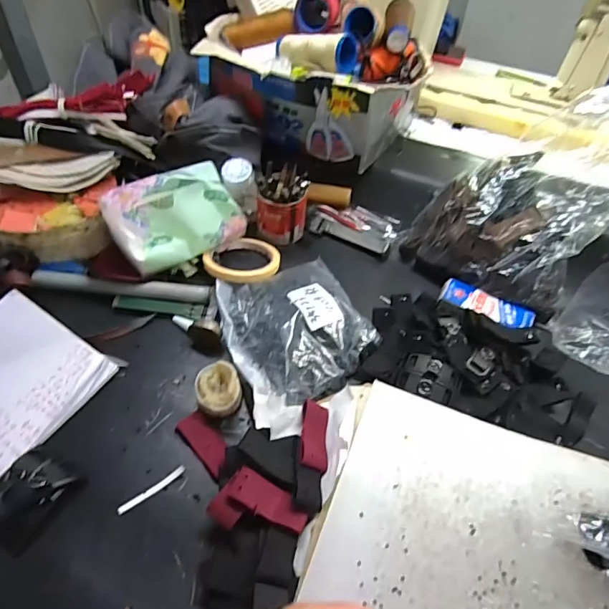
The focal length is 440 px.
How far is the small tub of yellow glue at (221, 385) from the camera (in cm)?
41.9
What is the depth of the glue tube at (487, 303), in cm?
51.7
